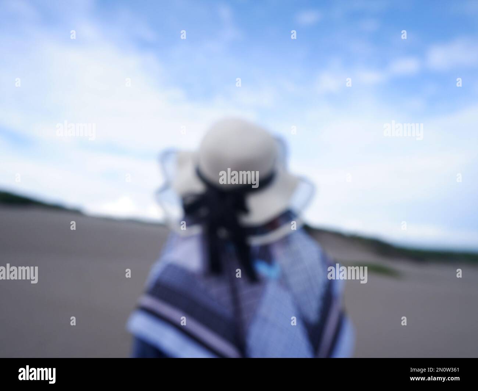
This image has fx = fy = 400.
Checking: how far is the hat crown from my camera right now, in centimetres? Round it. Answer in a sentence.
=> In this image, the depth of the hat crown is roughly 90 centimeters.
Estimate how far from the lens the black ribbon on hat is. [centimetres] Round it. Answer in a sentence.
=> The depth at the black ribbon on hat is 88 centimeters.
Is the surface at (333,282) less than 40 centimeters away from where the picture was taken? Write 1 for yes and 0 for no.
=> 0
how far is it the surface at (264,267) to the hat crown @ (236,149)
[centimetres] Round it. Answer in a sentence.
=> A string stretched from the surface at (264,267) to the hat crown @ (236,149) would measure 28 centimeters.
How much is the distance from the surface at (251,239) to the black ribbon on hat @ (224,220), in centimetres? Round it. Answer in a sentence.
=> distance from the surface at (251,239) to the black ribbon on hat @ (224,220) is roughly 8 centimeters
